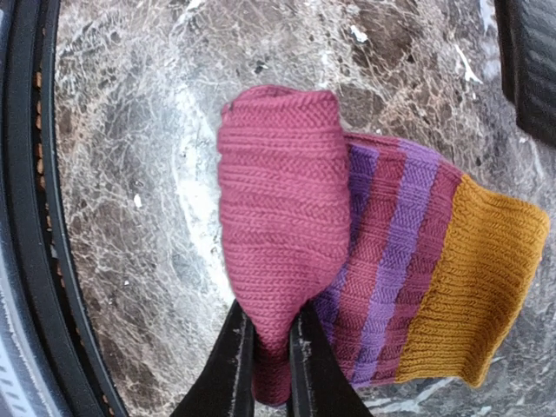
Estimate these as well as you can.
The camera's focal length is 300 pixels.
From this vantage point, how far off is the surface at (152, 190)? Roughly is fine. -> 11 cm
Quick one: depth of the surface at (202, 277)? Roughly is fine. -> 11 cm
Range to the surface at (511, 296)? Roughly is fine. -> 7 cm
